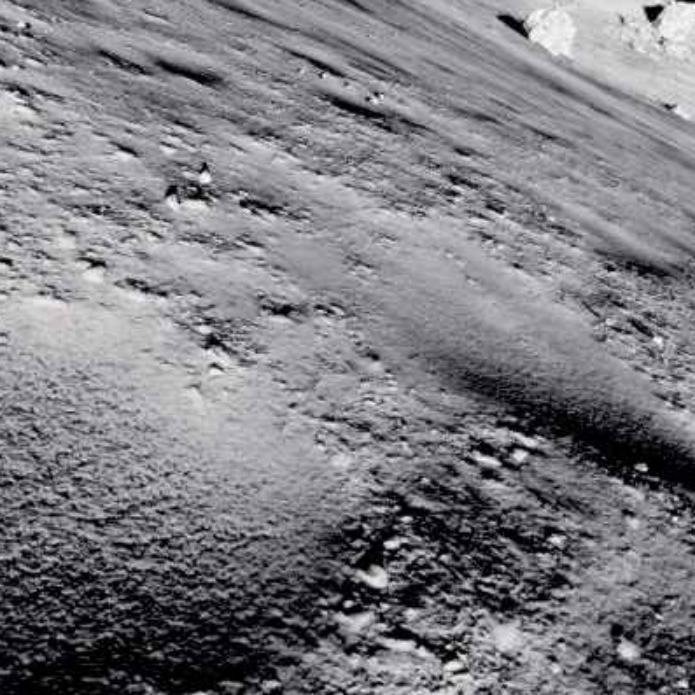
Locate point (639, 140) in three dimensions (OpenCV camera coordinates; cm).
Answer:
(701, -495, 1472)

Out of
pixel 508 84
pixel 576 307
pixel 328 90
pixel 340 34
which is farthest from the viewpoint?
pixel 508 84

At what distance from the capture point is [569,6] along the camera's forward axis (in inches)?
2185

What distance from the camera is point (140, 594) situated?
86 centimetres

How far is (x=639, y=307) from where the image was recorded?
318 cm

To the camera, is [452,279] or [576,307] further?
[576,307]

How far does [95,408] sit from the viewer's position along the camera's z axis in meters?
1.10

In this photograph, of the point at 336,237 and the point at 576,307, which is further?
the point at 576,307

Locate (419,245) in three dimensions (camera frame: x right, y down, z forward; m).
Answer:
(0.30, -0.43, 2.51)

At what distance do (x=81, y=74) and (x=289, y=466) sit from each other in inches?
85.3

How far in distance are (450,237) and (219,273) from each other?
1454 millimetres

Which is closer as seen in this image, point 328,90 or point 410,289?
point 410,289

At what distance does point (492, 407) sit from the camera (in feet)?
5.54

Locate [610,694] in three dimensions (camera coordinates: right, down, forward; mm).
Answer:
(494, 660, 1066)

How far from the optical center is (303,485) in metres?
1.16

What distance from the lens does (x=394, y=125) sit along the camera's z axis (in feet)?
13.7

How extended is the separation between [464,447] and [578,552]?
35 centimetres

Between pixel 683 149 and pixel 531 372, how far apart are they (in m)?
21.5

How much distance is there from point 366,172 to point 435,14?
18.2 meters

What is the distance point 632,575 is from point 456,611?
0.53m

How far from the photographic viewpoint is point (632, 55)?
5081cm

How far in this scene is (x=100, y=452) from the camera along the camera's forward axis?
1028 mm

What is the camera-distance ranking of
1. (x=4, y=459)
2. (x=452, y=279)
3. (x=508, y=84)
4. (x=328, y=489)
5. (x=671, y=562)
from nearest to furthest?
(x=4, y=459) → (x=328, y=489) → (x=671, y=562) → (x=452, y=279) → (x=508, y=84)
